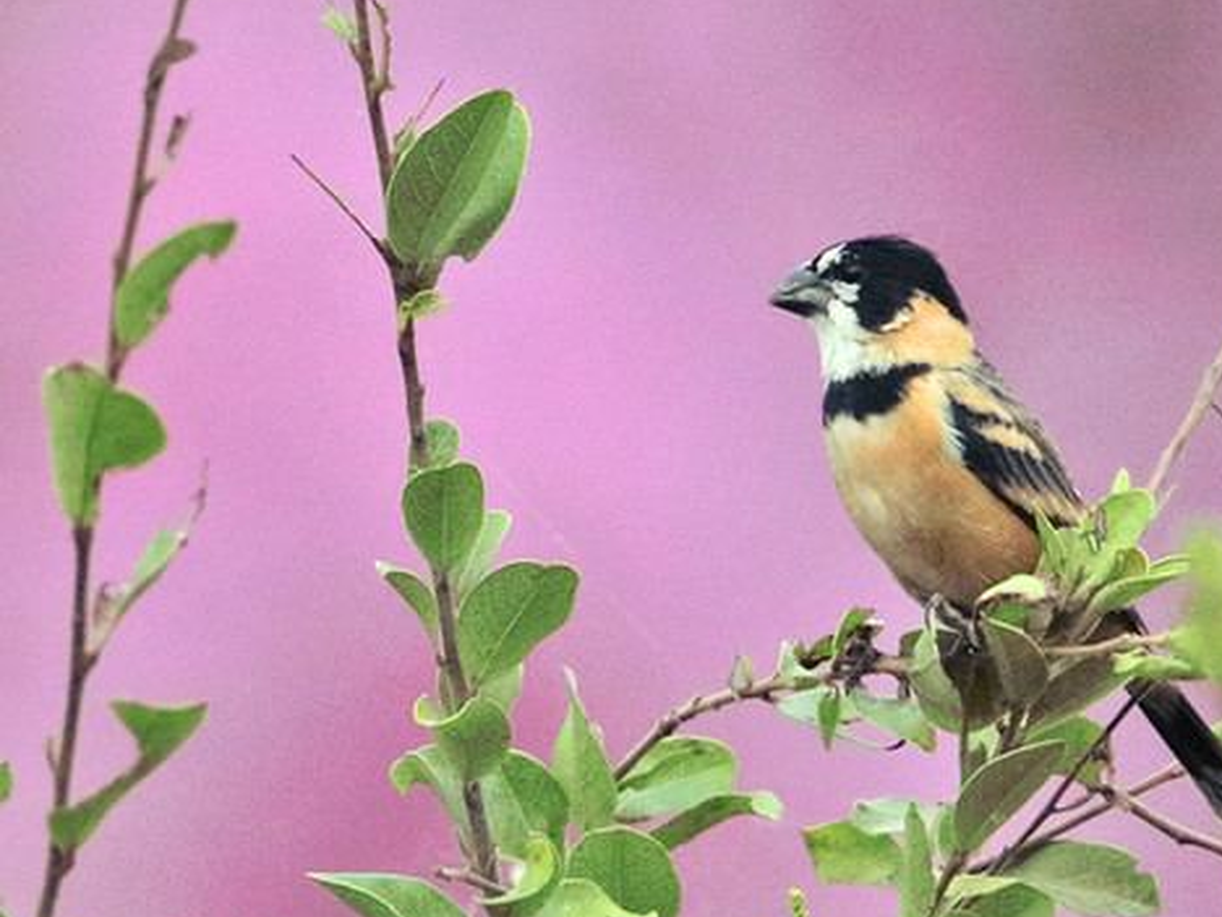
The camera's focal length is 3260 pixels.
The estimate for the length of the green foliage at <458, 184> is 0.034 m.
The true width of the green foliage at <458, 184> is 0.020 m.
